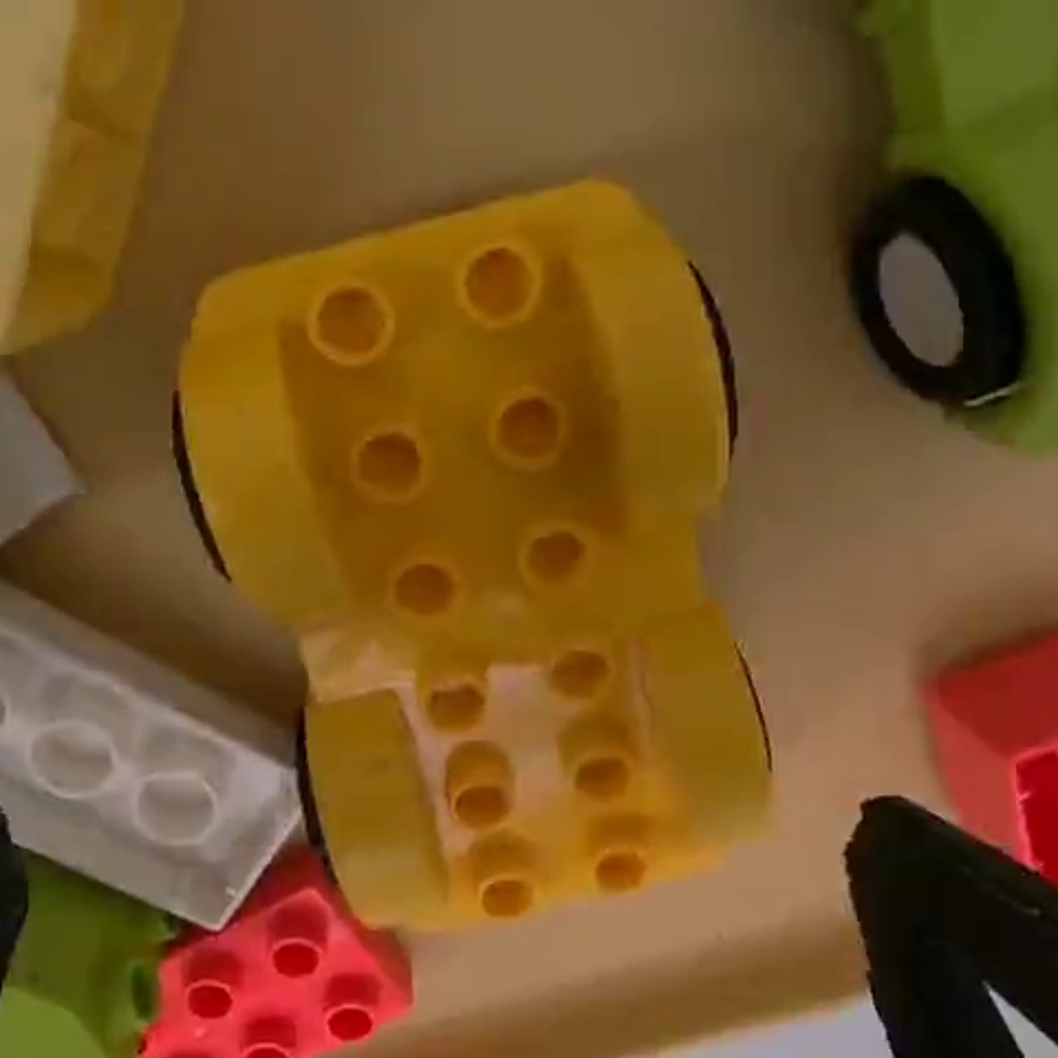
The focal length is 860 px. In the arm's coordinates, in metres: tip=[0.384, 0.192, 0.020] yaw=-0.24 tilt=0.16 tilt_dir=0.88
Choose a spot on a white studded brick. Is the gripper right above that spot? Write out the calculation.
White studded brick: pixel (67, 750)
Going straight down, the gripper lands at: (430, 768)
Offset right in the picture ≈ -0.050 m
Offset up in the picture ≈ -0.003 m
Picture right, in the arm's axes = (cos(yaw), sin(yaw)) = (cos(-0.24), sin(-0.24)) = (0.971, -0.238)
Picture up, in the arm's axes = (-sin(yaw), cos(yaw)) = (0.238, 0.971)
Move = offset right * picture right + offset up * picture up = -0.050 * (0.971, -0.238) + (-0.003) * (0.238, 0.971) = (-0.049, 0.009) m
Target = tip + move = (0.384, 0.192) + (-0.049, 0.009) = (0.335, 0.201) m
Distance to move = sqrt((-0.049)^2 + 0.009^2) = 0.050 m
Lined up (within 0.02 m)? 0.050 >= 0.02, so no
